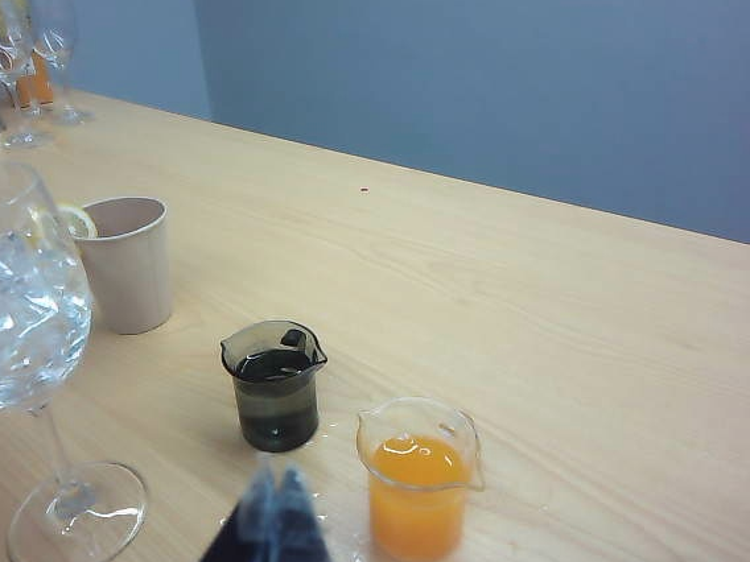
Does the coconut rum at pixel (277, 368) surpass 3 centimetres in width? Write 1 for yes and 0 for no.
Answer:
1
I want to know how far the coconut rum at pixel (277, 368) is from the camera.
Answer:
36.9 centimetres.
